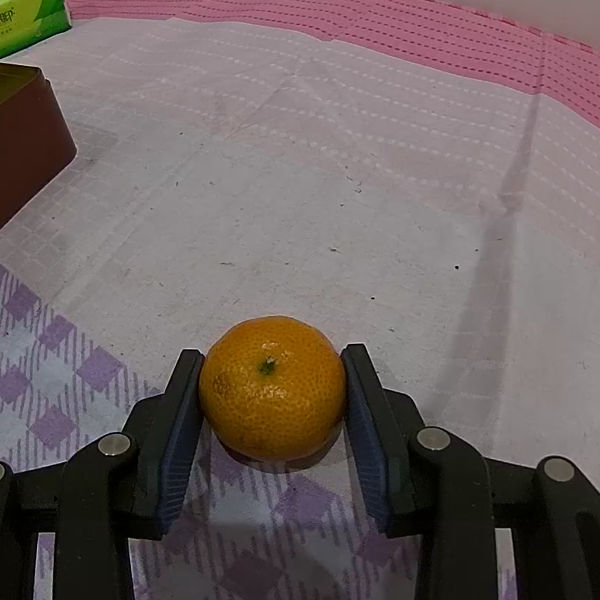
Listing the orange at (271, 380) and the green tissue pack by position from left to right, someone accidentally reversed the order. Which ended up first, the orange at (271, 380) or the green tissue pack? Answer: the orange
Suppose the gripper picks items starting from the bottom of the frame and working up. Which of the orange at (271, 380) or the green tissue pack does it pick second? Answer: the green tissue pack
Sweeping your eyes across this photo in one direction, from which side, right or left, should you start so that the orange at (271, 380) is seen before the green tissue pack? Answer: right
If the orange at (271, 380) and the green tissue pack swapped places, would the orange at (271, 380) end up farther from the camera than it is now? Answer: yes
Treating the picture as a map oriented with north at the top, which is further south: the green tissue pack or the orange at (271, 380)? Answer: the orange
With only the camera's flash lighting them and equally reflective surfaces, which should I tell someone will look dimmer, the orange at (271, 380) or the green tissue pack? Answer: the green tissue pack
